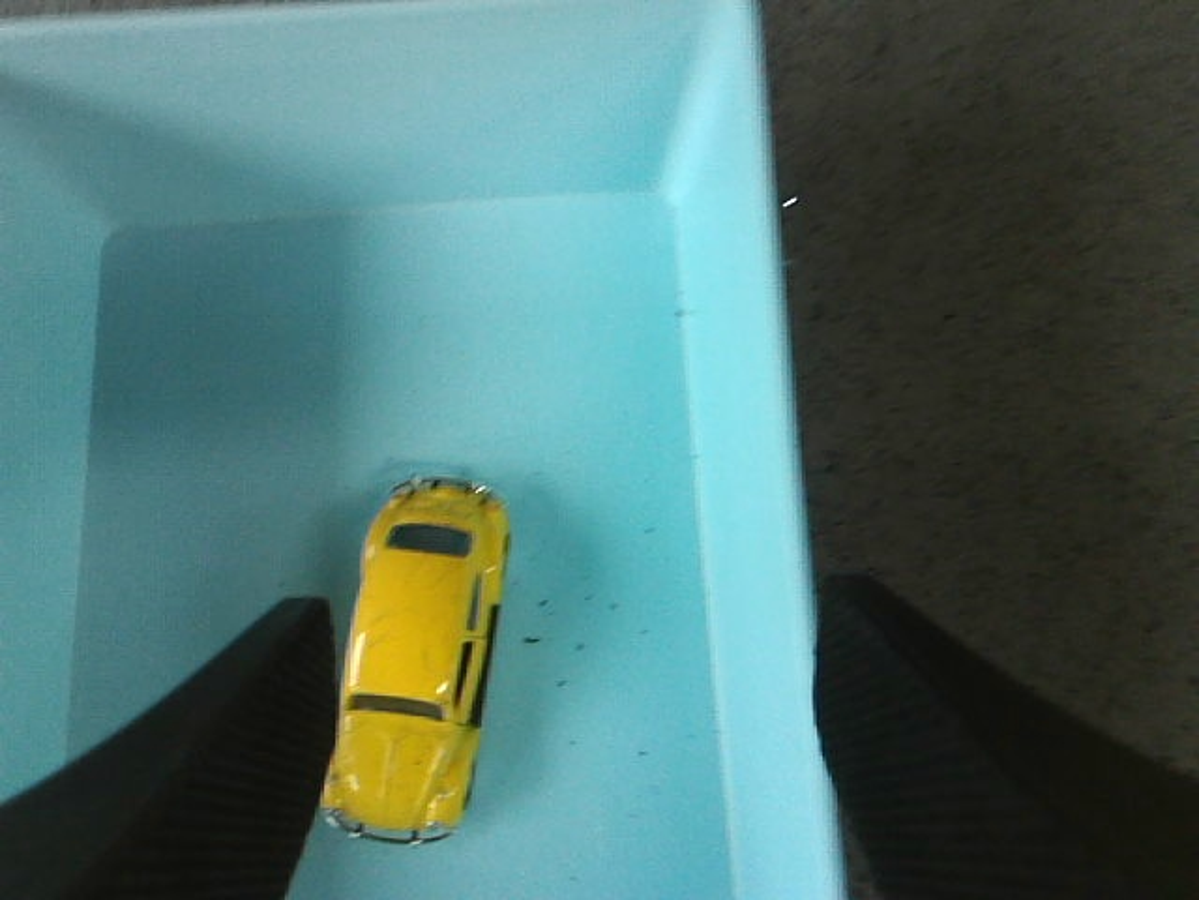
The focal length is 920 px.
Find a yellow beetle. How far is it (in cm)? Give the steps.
Position in the image: (435, 554)
Endpoints: (389, 839), (448, 478)
Size in the image = √((448 − 389)² + (839 − 478)²) = 366 px
True size ≈ 11.5 cm
Depth = focal length × true size ÷ size in the image = 920 × 11.5 ÷ 366 = 28.9 cm
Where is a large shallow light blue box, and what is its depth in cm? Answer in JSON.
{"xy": [330, 252], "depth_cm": 35.0}
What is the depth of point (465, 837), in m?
0.302
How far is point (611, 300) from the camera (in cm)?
34.5
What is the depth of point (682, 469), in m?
0.329
